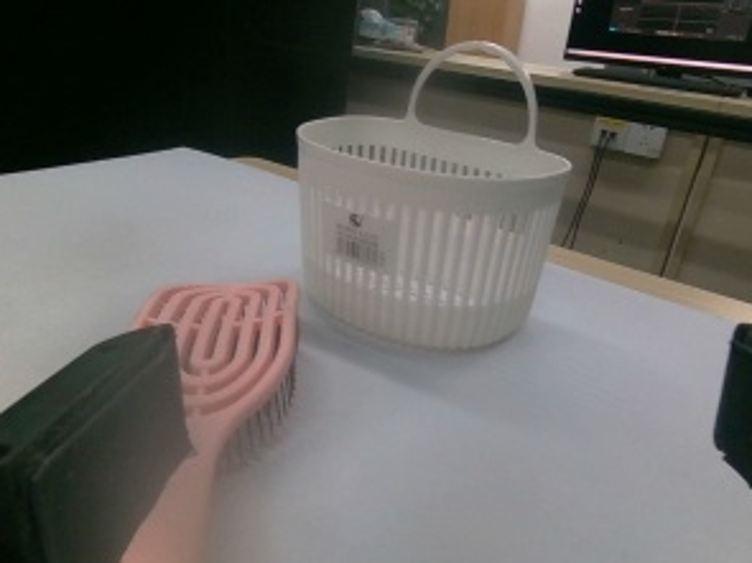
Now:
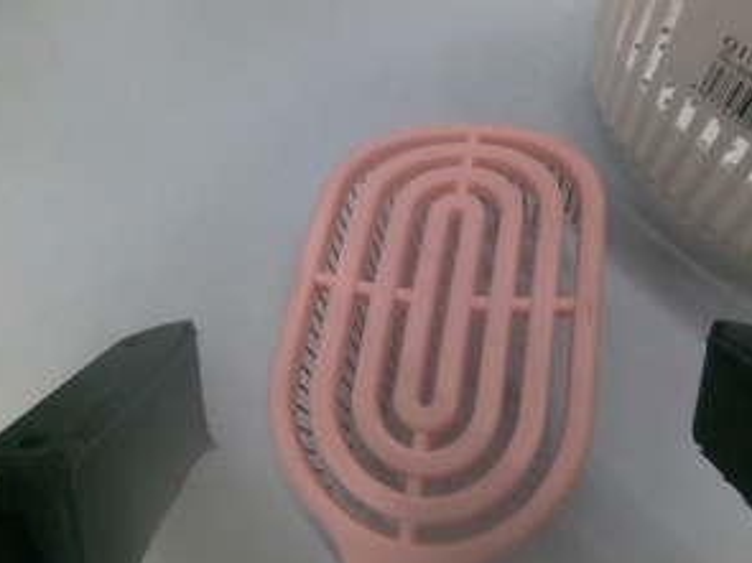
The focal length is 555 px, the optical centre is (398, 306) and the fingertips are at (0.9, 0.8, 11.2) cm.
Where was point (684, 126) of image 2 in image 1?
[339, 273]
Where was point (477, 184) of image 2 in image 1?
[238, 294]
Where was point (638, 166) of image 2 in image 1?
[329, 310]
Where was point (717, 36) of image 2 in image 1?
[334, 225]
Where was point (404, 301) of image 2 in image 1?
[196, 328]
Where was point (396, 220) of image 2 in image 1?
[192, 304]
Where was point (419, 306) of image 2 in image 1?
[204, 328]
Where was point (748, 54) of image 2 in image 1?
[344, 227]
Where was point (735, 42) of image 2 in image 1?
[339, 224]
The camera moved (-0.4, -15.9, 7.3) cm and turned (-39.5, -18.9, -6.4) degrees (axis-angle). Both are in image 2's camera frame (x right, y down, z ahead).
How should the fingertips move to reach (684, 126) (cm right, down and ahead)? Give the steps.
Match in image 1: (339, 273)
Lens distortion: small
With the camera's turn undone = (339, 273) rotated by (39.5, 18.9, 6.4) degrees = (580, -219)
Parallax in y = -219 − 126 = -345 px
Pixels from centre = -219 − 306 = -525 px
Depth = (focal length × move down − pixels from centre × move ahead) ÷ parallax = (555 × (-15.9) − (-525) × 7.3) ÷ (-345) = (-8824.5 − (-3832.5)) ÷ (-345) = -4992 ÷ (-345) = 14.5 cm
Right of the camera ≈ 7.6 cm
Down from the camera ≈ -4.8 cm
From the fingertips = (right, down, depth) − fingertips = (7.6, -4.8, 14.5) − (0.9, 0.8, 11.2) = (6.7, -5.6, 3.3) cm
Between the fingers? no
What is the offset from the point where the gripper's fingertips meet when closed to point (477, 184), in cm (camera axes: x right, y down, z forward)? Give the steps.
Match in image 1: (238, 294)
Lens distortion: small
With the camera's turn undone = (238, 294) rotated by (39.5, 18.9, 6.4) degrees = (443, -177)
Parallax in y = -177 − 184 = -361 px
Pixels from centre = -177 − 306 = -483 px
Depth = (focal length × move down − pixels from centre × move ahead) ÷ parallax = (555 × (-15.9) − (-483) × 7.3) ÷ (-361) = (-8824.5 − (-3525.9)) ÷ (-361) = -5298.6 ÷ (-361) = 14.7 cm
Right of the camera = (x − centre x) × depth ÷ focal length = (477 − 398) × 14.7 ÷ 555 = 2.1 cm
Down from the camera = (y − centre y) × depth ÷ focal length = (184 − 306) × 14.7 ÷ 555 = -3.2 cm
From the fingertips = (right, down, depth) − fingertips = (2.1, -3.2, 14.7) − (0.9, 0.8, 11.2) = (1.2, -4.0, 3.5) cm
Between the fingers? no
